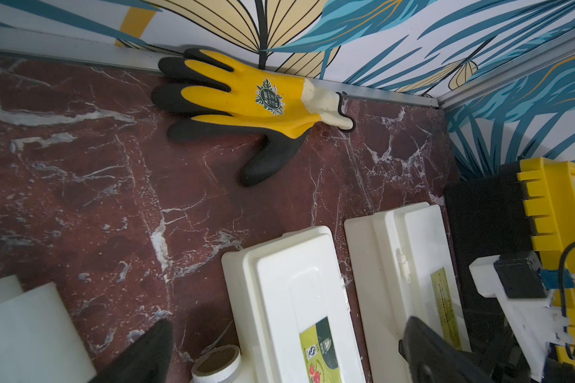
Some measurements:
Getting the TCP in line with the yellow-black glove located at (240,98) takes 5.1 centimetres to the left and 6.0 centimetres up.
Ignoring sideways offset, the yellow-black glove located at (240,98) is ahead of the fingertips along the approach axis by 21.5 centimetres.
